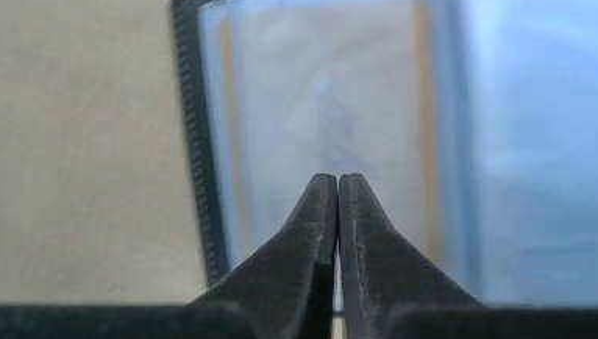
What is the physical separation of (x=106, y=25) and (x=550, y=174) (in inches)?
5.68

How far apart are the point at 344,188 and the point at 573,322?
102 mm

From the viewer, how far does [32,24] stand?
0.749 feet

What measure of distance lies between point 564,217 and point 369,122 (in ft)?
0.199

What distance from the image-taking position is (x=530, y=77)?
177 mm

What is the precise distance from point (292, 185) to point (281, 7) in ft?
0.177

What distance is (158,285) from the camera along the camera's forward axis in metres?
0.232

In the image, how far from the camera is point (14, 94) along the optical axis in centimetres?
23.5

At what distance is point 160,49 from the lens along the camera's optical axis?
8.53 inches

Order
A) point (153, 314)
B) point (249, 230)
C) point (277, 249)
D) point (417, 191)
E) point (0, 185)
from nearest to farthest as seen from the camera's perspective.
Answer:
point (153, 314), point (277, 249), point (417, 191), point (249, 230), point (0, 185)

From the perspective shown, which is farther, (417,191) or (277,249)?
(417,191)

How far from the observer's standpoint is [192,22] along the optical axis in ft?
0.687

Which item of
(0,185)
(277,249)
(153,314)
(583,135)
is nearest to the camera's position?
(153,314)

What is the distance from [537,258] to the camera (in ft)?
0.611

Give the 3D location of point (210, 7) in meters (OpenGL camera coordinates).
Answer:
(-0.027, 0.050, -0.207)

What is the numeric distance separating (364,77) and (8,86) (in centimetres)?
12.4

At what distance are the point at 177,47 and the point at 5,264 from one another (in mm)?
103

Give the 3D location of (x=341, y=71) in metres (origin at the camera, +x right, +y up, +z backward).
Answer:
(0.013, 0.029, -0.198)

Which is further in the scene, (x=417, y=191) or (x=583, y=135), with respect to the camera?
(x=417, y=191)

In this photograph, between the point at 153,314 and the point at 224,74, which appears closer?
the point at 153,314

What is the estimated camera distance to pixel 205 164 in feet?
0.716

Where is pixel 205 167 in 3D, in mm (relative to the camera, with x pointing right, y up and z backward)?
(-29, 1, -218)

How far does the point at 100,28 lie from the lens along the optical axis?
0.221m
